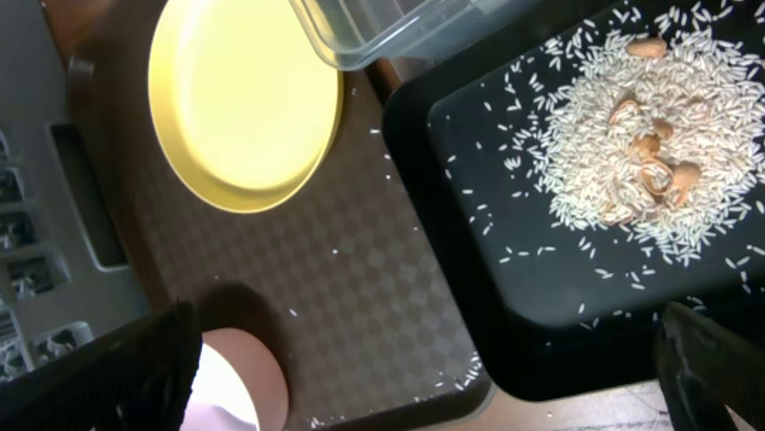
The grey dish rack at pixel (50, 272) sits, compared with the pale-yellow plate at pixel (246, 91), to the left in the photo.
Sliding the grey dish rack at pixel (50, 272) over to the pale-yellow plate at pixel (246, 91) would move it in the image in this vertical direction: up.
